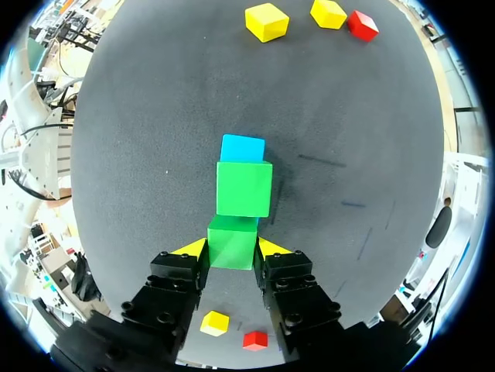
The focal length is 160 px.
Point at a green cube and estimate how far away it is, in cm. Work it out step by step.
Location: (243, 182)
Edges: (216, 189), (271, 189)
Size in pixels = 271 - 216 = 55 px
True size ≈ 2.9 cm
Distance from the camera = focal length * true size / size in pixels = 160 * 2.9 / 55 = 8.4 cm
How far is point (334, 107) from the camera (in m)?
0.124
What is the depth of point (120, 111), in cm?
14.7
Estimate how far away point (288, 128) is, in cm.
13.3
